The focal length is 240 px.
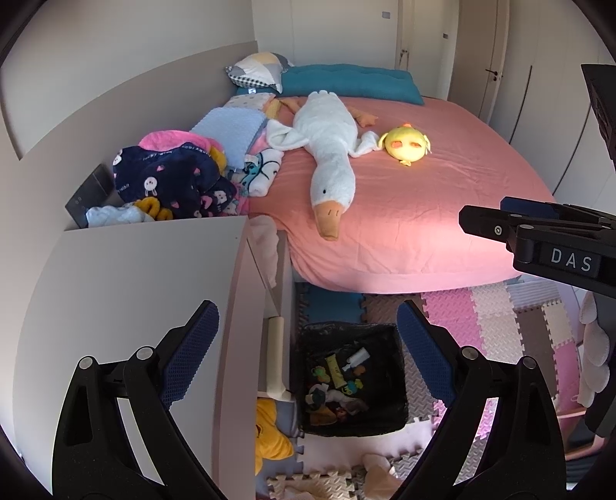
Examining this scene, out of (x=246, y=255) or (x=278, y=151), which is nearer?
(x=246, y=255)

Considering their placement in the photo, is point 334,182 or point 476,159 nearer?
point 334,182

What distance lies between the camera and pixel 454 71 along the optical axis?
6.937 feet

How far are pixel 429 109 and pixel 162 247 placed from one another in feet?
6.00

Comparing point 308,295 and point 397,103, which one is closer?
point 308,295

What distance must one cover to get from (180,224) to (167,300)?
12.2 centimetres

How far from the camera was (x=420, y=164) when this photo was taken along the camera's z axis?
34.85 inches

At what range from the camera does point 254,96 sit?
49.90 inches

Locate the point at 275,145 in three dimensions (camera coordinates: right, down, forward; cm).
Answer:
(-12.8, -37.4, 83.6)

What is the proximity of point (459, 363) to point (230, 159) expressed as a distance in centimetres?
76.3

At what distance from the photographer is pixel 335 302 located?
102.0cm

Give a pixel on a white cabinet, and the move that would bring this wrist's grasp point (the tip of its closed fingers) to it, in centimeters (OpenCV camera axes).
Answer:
[134,288], offset (-22.1, 2.1, 10.8)

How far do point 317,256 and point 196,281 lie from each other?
22.10 inches

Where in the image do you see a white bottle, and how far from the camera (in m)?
(356,357), 0.823 m

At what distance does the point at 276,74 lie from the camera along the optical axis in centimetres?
136.3

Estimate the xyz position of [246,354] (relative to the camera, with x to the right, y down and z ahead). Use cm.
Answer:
(-8.1, 14.3, 27.9)

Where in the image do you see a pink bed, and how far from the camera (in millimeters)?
(423, 215), 719 millimeters

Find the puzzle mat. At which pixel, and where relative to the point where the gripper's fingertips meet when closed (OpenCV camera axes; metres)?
(500, 327), offset (0.945, 0.374, 0.703)

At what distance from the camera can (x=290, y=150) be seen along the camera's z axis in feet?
3.08

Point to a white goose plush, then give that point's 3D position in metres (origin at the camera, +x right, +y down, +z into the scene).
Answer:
(327, 154), at (0.062, -0.304, 0.758)

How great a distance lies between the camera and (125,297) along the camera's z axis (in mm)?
230

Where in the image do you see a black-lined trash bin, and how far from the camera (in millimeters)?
[400, 388], 612 millimeters

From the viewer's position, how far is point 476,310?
0.91 metres
